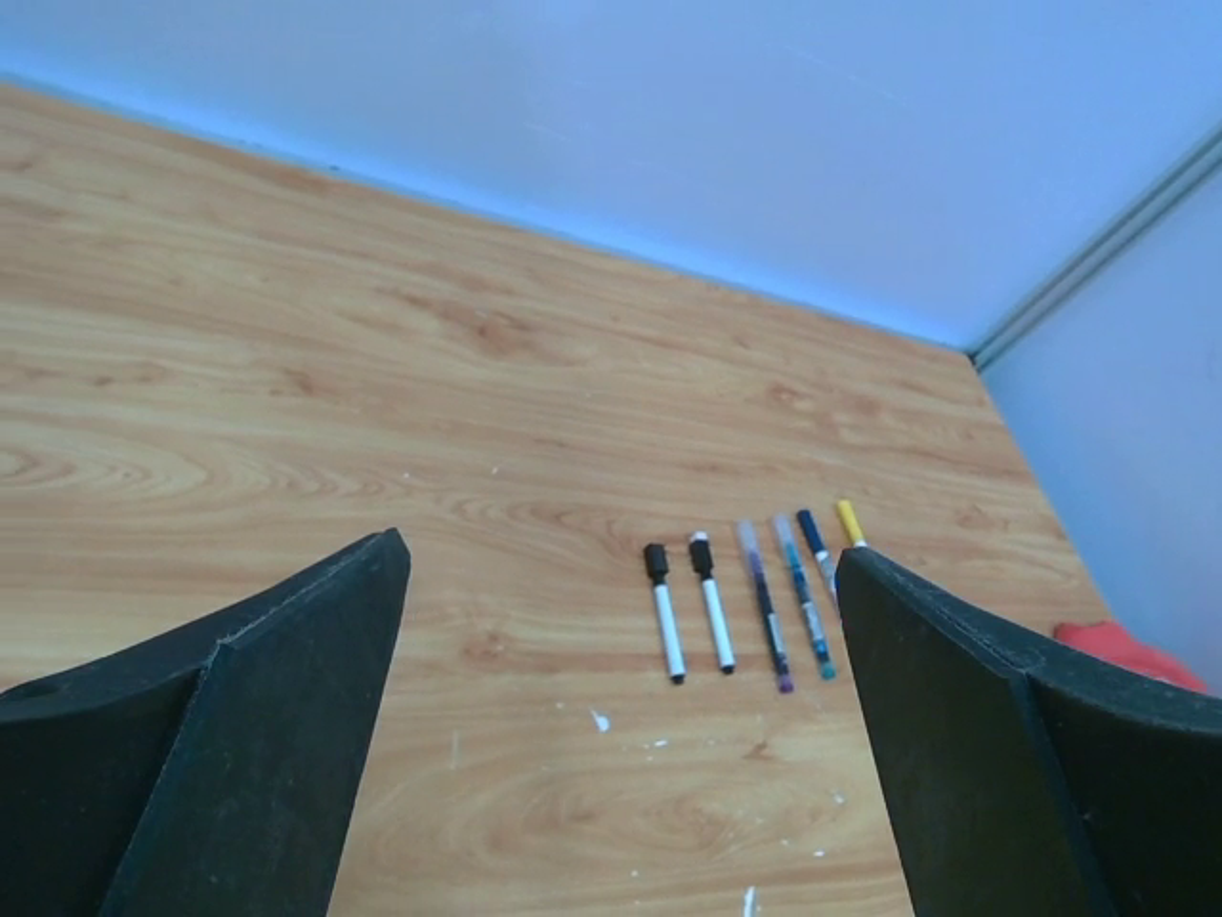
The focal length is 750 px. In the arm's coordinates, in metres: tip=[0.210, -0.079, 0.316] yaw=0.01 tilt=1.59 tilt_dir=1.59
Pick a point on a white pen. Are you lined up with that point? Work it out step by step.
White pen: at (701, 554)
Spot straight below the gripper: (348, 875)
Gap right in the image: about 0.199 m
Gap up in the image: about 0.241 m
Image right, in the arm's axes = (cos(yaw), sin(yaw)) = (cos(0.01), sin(0.01)) = (1.000, 0.010)
Image up, in the arm's axes = (-sin(yaw), cos(yaw)) = (-0.010, 1.000)
Move = gap right * image right + gap up * image up = 0.199 * (1.000, 0.010) + 0.241 * (-0.010, 1.000) = (0.197, 0.243) m
New position = tip + move = (0.210, -0.079) + (0.197, 0.243) = (0.407, 0.164) m
Length of the move = sqrt(0.197^2 + 0.243^2) = 0.313 m
Lined up (within 0.02 m)? 0.313 >= 0.02, so no
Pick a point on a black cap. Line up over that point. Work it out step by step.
Black cap: at (655, 553)
Spot straight below the gripper: (348, 875)
Gap right in the image: about 0.160 m
Gap up in the image: about 0.231 m
Image right, in the arm's axes = (cos(yaw), sin(yaw)) = (cos(0.01), sin(0.01)) = (1.000, 0.010)
Image up, in the arm's axes = (-sin(yaw), cos(yaw)) = (-0.010, 1.000)
Move = gap right * image right + gap up * image up = 0.160 * (1.000, 0.010) + 0.231 * (-0.010, 1.000) = (0.158, 0.233) m
New position = tip + move = (0.210, -0.079) + (0.158, 0.233) = (0.368, 0.154) m
Length of the move = sqrt(0.158^2 + 0.233^2) = 0.282 m
Lined up before the move (within 0.02 m)? 0.282 >= 0.02, so no
